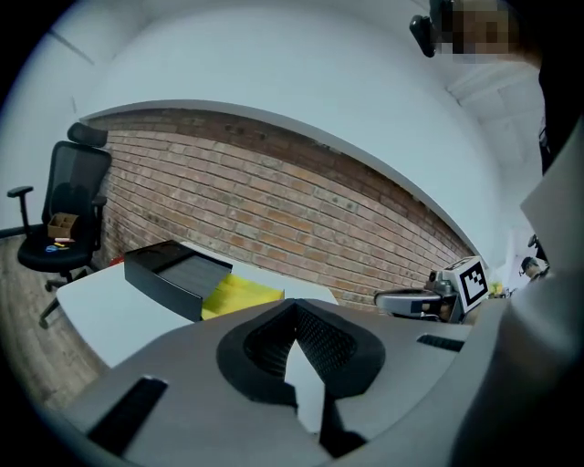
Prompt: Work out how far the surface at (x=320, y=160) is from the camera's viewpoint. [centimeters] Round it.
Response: It's 63 centimeters away.

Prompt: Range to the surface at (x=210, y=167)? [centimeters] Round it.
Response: 59 centimeters from the camera.

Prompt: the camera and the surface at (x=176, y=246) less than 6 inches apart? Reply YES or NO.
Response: NO

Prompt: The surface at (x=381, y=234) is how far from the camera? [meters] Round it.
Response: Approximately 0.71 meters.

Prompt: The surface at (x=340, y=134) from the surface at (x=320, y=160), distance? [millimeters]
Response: ~164 millimeters

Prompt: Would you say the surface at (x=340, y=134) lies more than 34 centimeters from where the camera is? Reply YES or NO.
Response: YES

